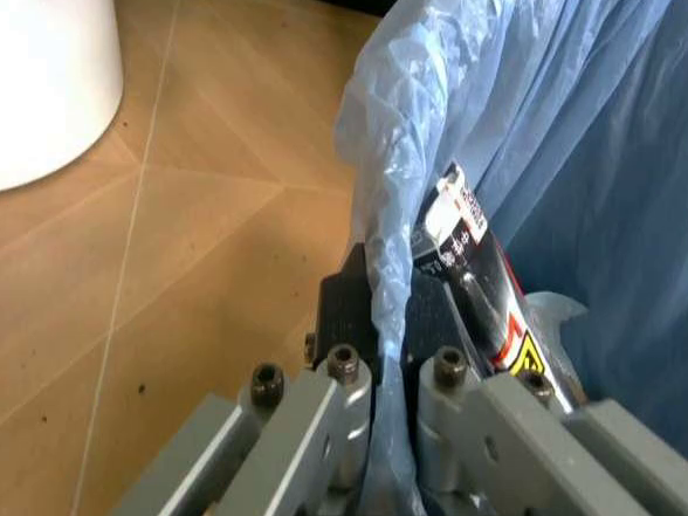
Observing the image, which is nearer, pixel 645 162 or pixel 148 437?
pixel 645 162

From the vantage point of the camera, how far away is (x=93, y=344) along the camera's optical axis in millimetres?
413

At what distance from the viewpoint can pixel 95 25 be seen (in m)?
0.472

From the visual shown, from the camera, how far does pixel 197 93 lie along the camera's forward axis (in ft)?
2.002

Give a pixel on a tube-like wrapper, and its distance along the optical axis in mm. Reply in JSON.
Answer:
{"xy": [482, 291], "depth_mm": 144}

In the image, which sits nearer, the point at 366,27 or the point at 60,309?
the point at 60,309

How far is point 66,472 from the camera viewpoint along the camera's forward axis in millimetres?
359

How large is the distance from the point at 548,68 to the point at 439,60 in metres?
0.075

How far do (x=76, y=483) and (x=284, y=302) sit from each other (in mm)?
257

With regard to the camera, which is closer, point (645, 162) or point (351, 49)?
point (645, 162)

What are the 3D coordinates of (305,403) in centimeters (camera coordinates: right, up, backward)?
(-0.8, -2.3, -8.0)

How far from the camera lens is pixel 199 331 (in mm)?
451

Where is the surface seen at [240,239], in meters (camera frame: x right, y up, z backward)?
(-0.142, 0.019, -0.520)

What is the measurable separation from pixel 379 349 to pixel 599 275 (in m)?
0.163

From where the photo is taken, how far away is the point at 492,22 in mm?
135

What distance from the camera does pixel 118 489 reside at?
1.195ft

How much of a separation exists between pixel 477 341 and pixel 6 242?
53.2 cm

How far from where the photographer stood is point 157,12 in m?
0.665
